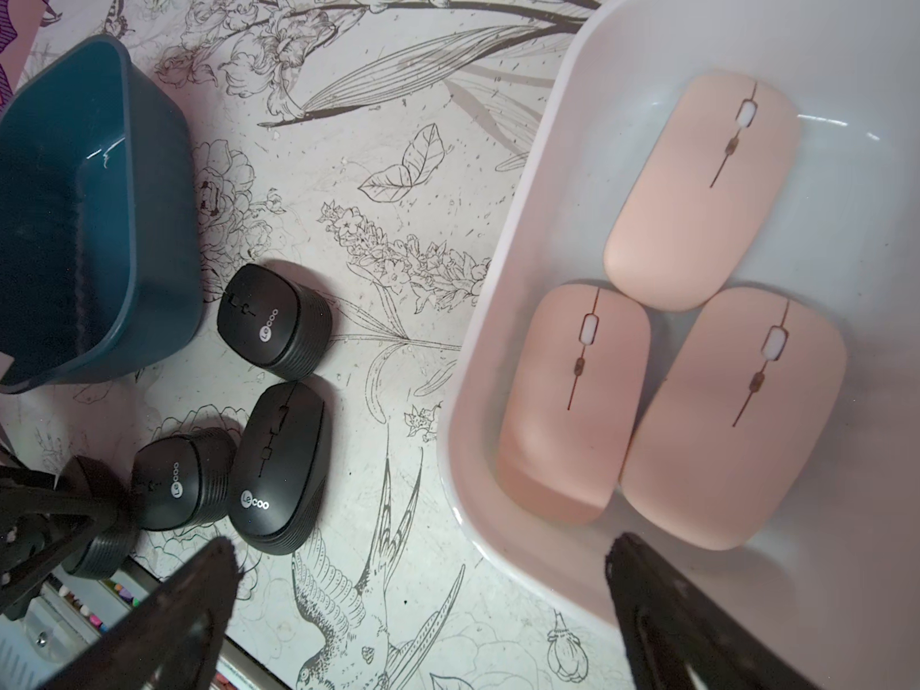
The camera's distance to the black mouse @ (279, 468) comes out to 229 millimetres.
Measured across, the black mouse @ (279, 468) comes to 58 millimetres.
